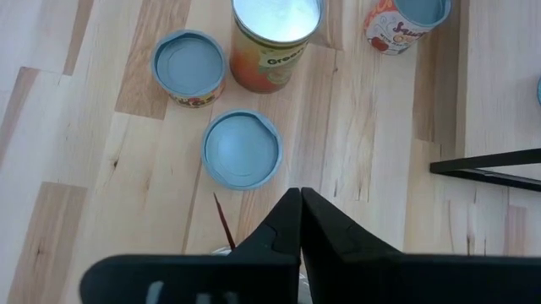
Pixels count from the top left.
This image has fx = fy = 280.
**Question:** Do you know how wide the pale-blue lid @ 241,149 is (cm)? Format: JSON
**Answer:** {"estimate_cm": 6.4}

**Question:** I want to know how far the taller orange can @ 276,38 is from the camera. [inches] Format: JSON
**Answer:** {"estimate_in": 7.6}

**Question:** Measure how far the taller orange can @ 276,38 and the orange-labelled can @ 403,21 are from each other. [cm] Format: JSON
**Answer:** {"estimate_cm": 15.3}

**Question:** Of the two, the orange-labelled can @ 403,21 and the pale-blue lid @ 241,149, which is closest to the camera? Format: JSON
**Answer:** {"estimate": "pale-blue lid"}

